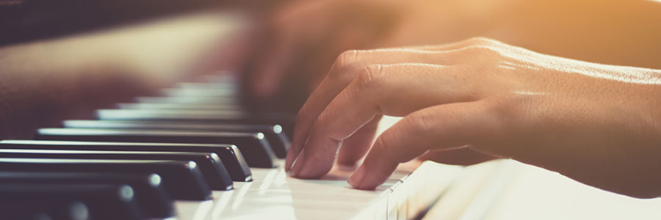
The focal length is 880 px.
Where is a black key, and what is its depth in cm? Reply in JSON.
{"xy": [240, 139], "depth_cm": 35.1}
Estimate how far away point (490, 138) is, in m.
0.319
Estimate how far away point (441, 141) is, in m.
0.314
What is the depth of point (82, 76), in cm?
38.5
